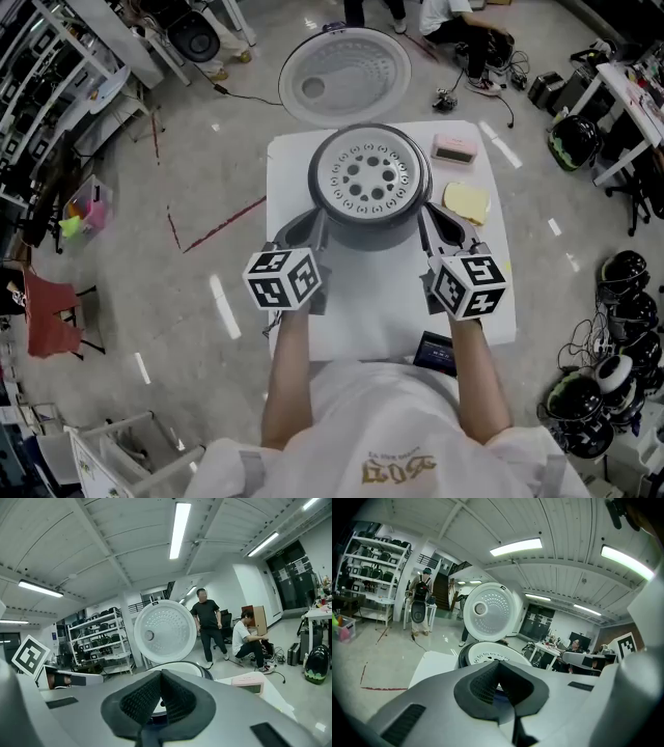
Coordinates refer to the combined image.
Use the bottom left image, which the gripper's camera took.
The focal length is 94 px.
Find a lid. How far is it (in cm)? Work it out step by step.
Pixel: (165, 629)
Endpoints: (134, 637), (195, 625)
Size in pixels = √((195 - 134)² + (637 - 625)²) = 62 px
True size ≈ 26.7 cm
Distance from the camera = focal length · true size / size in pixels = 94 · 26.7 / 62 = 40.5 cm
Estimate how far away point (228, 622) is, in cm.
248.0
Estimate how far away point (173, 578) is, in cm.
321.6
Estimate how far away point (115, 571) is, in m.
2.285
